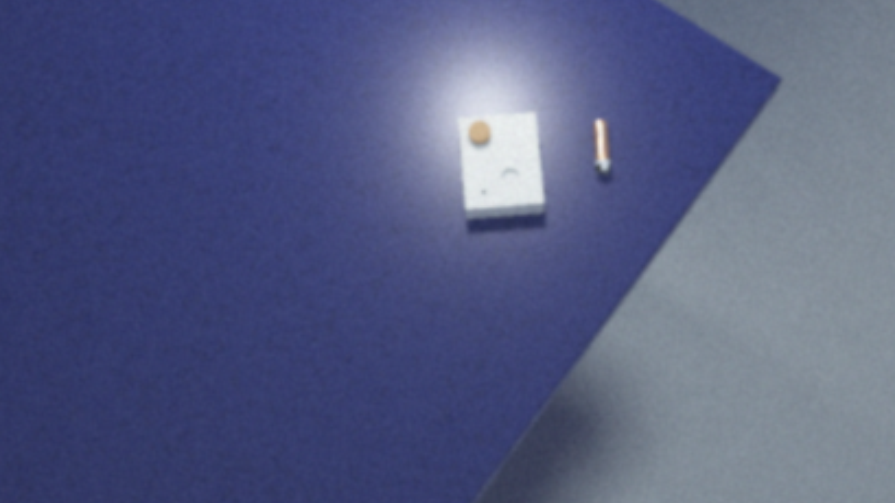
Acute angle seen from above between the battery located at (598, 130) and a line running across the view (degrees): 89 degrees
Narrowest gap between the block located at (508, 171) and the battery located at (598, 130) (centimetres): 5.1 cm
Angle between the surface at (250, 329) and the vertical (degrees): 90 degrees
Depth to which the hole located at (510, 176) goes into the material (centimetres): 0.4 cm
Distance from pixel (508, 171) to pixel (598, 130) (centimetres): 9.4 cm
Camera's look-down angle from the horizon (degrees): 70 degrees
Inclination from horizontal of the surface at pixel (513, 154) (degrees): 0 degrees
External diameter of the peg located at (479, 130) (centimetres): 2.1 cm
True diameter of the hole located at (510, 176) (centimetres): 1.7 cm
